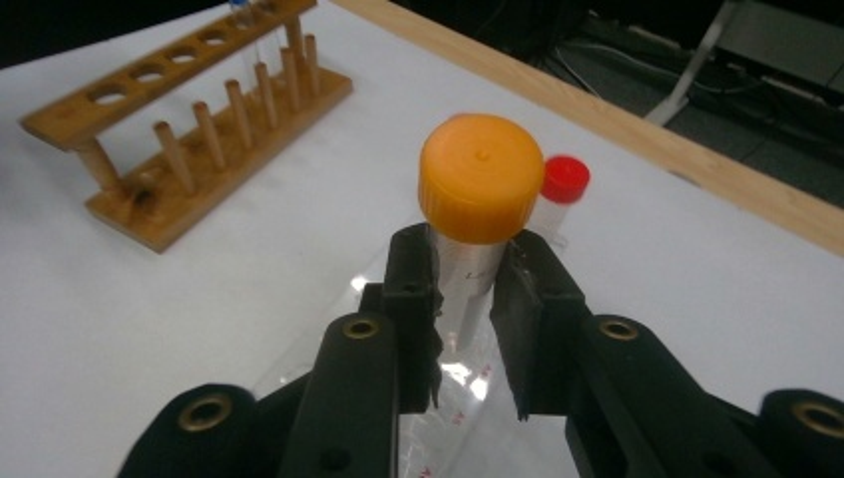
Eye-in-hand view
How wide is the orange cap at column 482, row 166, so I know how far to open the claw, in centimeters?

about 1.8cm

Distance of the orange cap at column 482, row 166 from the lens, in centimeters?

about 6.3cm

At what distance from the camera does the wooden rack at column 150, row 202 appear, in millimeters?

about 306mm

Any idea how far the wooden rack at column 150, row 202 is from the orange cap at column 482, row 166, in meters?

about 0.316m

